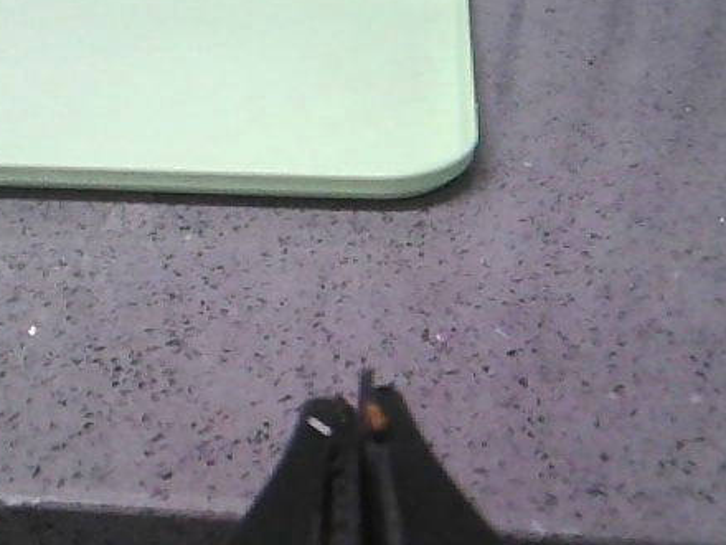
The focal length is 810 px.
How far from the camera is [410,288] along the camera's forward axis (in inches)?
9.55

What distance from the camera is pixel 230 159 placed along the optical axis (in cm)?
30.7

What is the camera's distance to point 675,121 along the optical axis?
33.2 cm

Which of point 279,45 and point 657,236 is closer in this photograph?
point 657,236

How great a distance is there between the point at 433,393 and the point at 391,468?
0.12m

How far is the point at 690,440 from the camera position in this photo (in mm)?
195

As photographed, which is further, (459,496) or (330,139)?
(330,139)

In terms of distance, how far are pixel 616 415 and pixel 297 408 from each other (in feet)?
0.25

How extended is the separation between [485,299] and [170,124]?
0.534 feet

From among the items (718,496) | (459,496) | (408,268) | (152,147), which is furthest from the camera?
(152,147)

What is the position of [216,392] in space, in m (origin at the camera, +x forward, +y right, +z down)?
(0.208, -0.037, 0.030)

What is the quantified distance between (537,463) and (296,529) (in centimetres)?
12.0

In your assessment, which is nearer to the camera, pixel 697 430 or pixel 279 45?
pixel 697 430

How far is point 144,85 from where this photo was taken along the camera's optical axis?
364mm

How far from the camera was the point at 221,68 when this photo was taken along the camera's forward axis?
380mm

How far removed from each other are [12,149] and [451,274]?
0.18 metres

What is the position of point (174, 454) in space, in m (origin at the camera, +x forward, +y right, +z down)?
(0.191, -0.044, 0.042)

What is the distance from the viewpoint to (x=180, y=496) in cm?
18.2

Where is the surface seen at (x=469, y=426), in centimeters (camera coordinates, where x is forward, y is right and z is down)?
(19.8, 2.5, 3.7)

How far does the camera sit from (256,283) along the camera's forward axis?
0.806ft

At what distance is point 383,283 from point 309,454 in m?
0.15

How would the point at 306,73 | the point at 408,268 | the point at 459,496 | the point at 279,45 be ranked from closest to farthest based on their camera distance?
the point at 459,496 < the point at 408,268 < the point at 306,73 < the point at 279,45

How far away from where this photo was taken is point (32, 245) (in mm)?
263
